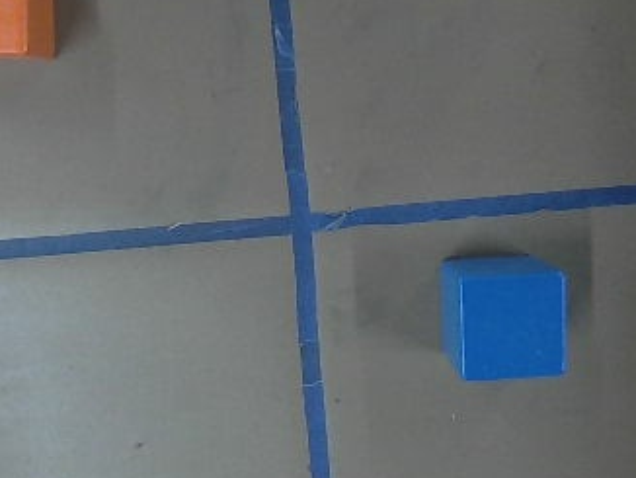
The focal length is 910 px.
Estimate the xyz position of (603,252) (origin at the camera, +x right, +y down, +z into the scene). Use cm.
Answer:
(14.5, 0.7, 46.8)

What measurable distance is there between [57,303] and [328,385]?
14.6cm

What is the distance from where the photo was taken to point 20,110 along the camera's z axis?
17.62 inches

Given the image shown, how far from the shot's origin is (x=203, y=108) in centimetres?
45.1

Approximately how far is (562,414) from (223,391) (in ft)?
0.584

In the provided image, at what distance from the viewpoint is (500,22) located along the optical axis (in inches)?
17.71

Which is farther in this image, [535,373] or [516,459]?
[516,459]

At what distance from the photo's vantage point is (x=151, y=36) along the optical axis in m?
0.445

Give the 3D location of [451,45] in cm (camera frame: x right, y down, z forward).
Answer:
(6.5, -9.5, 45.1)

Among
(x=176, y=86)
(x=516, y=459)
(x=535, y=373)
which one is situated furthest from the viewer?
(x=516, y=459)

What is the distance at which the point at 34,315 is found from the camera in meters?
0.462

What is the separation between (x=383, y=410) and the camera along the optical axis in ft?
1.559

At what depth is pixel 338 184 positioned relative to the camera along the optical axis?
1.503ft

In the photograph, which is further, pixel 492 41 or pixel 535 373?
pixel 492 41

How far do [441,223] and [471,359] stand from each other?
0.077m

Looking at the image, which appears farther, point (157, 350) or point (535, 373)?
point (157, 350)

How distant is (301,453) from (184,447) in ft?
0.203

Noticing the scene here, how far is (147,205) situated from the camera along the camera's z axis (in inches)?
17.96

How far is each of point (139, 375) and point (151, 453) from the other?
0.043m

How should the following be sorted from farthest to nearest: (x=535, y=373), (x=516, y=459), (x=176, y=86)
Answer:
(x=516, y=459)
(x=176, y=86)
(x=535, y=373)

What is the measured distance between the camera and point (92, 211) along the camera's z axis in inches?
17.95

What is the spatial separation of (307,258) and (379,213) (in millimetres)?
43

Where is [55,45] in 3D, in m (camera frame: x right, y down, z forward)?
(-0.129, -0.095, 0.444)
